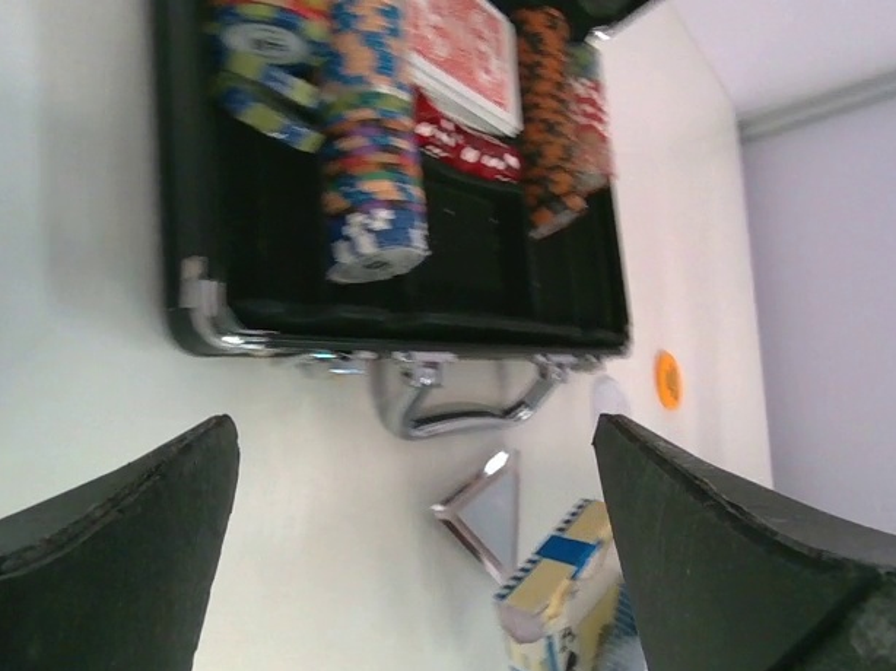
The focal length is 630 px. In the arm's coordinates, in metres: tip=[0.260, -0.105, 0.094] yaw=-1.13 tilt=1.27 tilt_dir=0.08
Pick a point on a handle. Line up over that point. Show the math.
Handle: at (418, 423)
Going straight down, the gripper lands at: (209, 446)
Gap right in the image ≈ 0.099 m
Gap up in the image ≈ 0.016 m
Image right, in the arm's axes = (cos(yaw), sin(yaw)) = (cos(-1.13), sin(-1.13)) = (0.427, -0.904)
Image up, in the arm's axes = (-sin(yaw), cos(yaw)) = (0.904, 0.427)
Move = gap right * image right + gap up * image up = 0.099 * (0.427, -0.904) + 0.016 * (0.904, 0.427) = (0.057, -0.083) m
Target = tip + move = (0.260, -0.105) + (0.057, -0.083) = (0.317, -0.188) m
Distance to move = sqrt(0.057^2 + (-0.083)^2) = 0.101 m
Already lined up (within 0.02 m)? 0.101 >= 0.02, so no
